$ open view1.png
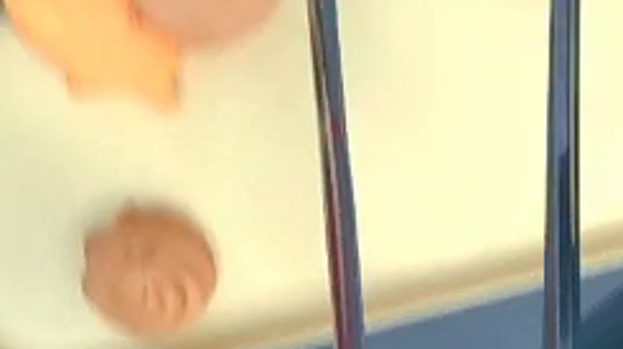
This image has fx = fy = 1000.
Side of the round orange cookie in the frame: left.
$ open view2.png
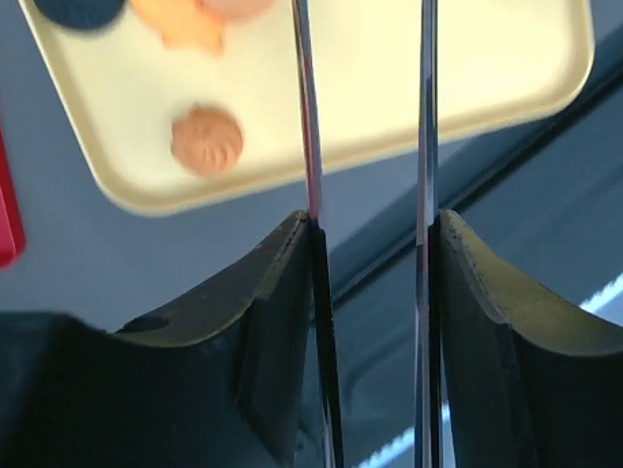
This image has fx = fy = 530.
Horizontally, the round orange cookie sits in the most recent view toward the left.
